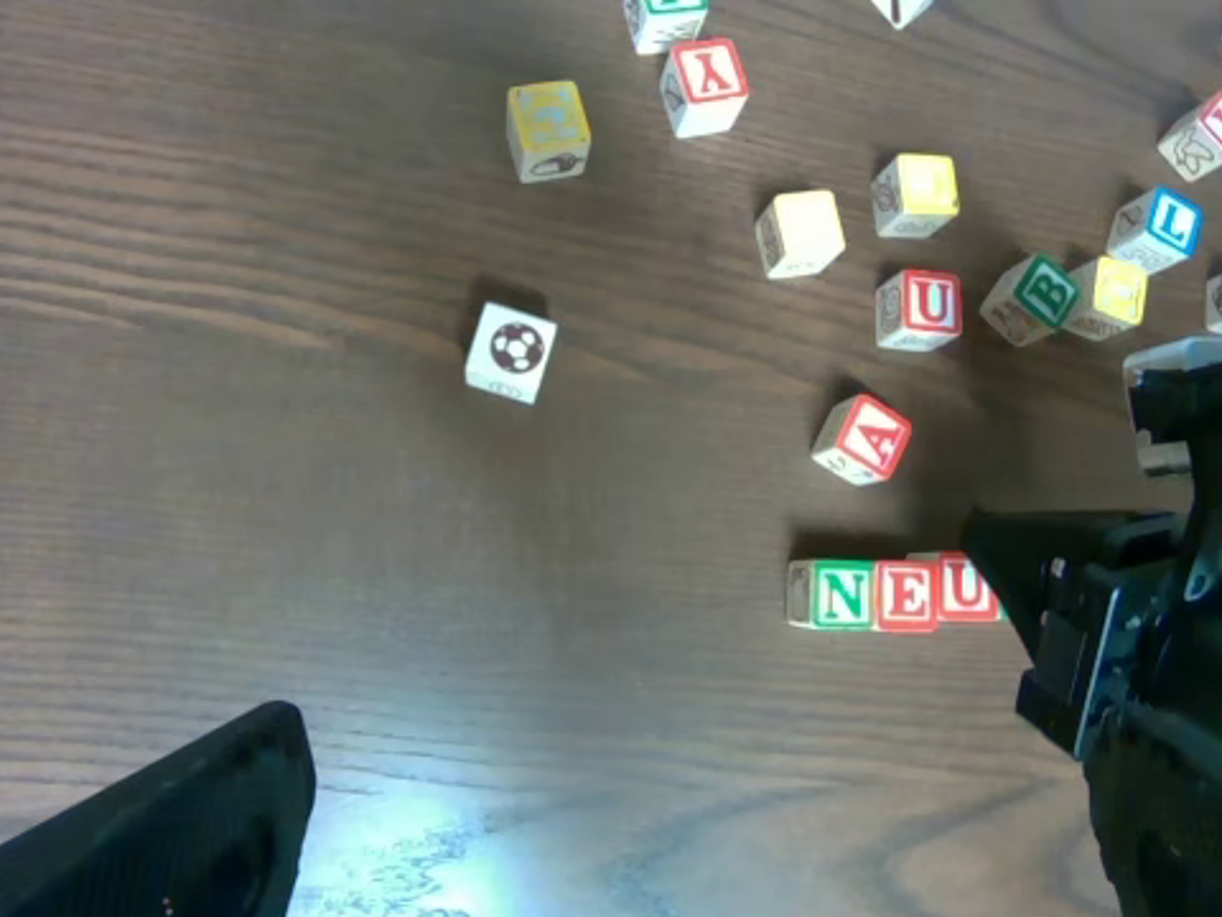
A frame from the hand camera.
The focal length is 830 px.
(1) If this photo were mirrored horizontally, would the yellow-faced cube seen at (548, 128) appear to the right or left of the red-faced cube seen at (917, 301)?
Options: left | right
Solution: right
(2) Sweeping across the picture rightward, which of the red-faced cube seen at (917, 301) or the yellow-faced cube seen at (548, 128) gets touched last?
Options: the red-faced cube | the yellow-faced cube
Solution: the red-faced cube
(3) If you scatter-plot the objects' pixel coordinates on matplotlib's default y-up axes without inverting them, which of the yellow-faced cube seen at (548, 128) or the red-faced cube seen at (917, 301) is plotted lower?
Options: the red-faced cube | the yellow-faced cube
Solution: the yellow-faced cube
